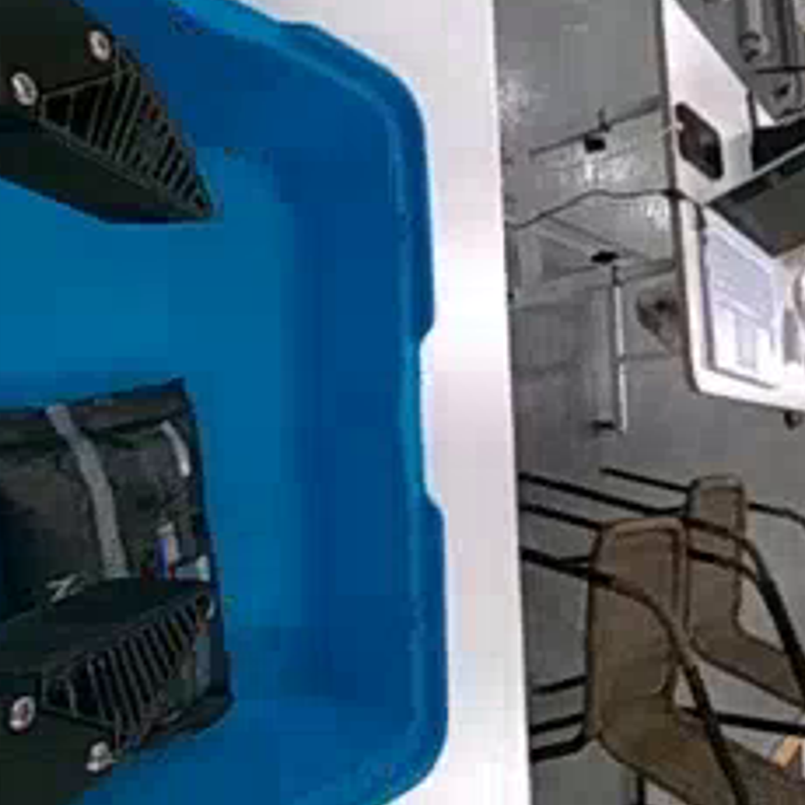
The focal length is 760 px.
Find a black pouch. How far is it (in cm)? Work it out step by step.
Location: (89, 463)
Opposite edges: (8, 580), (213, 552)
Span in pixels = √((213 − 8)² + (580 − 552)²) = 207 px
Real span ≈ 7.3 cm
Distance = focal length × real span ÷ span in pixels = 760 × 7.3 ÷ 207 = 26.8 cm
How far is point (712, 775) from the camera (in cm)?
134.0
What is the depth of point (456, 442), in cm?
50.3
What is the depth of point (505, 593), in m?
0.532
